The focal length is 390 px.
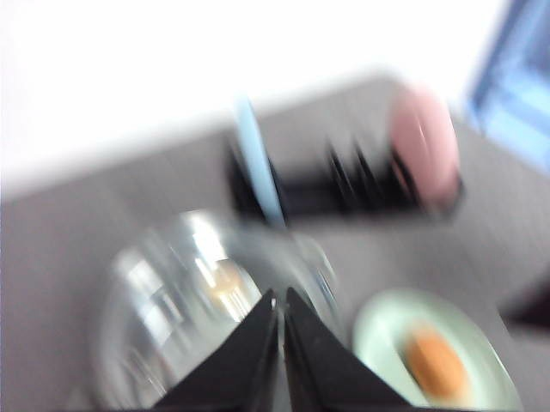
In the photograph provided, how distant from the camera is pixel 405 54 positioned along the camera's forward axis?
43.35 inches

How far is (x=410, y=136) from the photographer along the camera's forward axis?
679 millimetres

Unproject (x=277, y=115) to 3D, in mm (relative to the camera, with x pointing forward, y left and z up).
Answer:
(913, 21, 211)

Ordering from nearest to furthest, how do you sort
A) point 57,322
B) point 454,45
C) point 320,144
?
point 57,322
point 320,144
point 454,45

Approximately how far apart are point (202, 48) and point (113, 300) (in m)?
0.533

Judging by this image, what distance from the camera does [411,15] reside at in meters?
1.041

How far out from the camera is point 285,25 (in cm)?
83.3

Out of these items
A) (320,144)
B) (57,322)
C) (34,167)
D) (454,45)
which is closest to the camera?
(57,322)

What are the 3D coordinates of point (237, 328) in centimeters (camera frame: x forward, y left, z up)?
(9.7, 1.2, -3.1)

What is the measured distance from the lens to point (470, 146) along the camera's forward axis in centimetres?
92.7

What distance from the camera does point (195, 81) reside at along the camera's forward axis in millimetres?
788

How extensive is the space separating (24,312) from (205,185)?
0.341m

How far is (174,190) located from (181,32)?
0.934 feet

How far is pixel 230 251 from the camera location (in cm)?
48.2

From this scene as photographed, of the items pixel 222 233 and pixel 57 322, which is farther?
pixel 57 322

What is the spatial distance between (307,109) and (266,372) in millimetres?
898

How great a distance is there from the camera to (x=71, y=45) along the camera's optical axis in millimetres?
607

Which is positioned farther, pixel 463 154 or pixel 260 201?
pixel 463 154

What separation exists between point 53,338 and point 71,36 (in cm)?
44.2

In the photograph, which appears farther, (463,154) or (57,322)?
(463,154)

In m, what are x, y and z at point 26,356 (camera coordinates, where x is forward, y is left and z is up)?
(0.483, 0.321, -0.187)

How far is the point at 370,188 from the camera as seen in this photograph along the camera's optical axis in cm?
73.9

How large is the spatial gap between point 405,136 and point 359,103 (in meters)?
0.329
